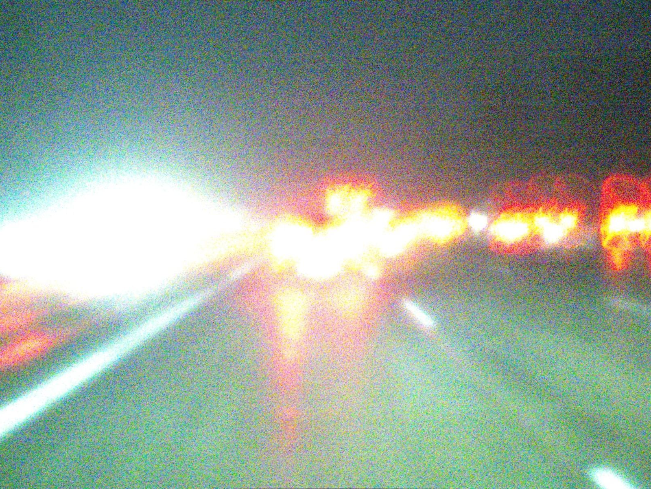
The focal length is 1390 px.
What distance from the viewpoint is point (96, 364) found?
14659 mm

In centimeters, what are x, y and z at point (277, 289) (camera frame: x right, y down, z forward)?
(-100, 93, 2914)

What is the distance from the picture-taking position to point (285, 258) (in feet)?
95.6

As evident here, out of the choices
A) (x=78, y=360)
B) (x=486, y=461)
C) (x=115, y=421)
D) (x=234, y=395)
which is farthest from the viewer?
(x=78, y=360)

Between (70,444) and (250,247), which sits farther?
(250,247)

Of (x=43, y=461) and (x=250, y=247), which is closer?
(x=43, y=461)

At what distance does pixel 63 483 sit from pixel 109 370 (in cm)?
629

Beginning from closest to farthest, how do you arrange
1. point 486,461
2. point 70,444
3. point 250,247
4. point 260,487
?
point 260,487
point 486,461
point 70,444
point 250,247

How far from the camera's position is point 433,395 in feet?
39.2

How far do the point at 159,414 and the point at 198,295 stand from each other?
51.8 ft

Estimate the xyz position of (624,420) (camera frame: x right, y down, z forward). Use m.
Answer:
(2.29, 1.34, 10.68)

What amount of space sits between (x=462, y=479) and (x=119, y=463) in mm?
2107

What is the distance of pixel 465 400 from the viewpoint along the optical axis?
11788mm

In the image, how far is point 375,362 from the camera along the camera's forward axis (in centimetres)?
1466

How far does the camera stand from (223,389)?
484 inches

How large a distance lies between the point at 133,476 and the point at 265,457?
98 centimetres

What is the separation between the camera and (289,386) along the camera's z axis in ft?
40.1

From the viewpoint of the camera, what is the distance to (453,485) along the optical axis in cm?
789

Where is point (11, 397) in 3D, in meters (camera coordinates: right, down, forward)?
(-2.66, 1.29, 11.82)

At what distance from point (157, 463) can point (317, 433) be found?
1.48 m

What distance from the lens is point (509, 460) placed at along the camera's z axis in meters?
8.75

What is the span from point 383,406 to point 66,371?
11.2 ft

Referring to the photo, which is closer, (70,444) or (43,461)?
(43,461)
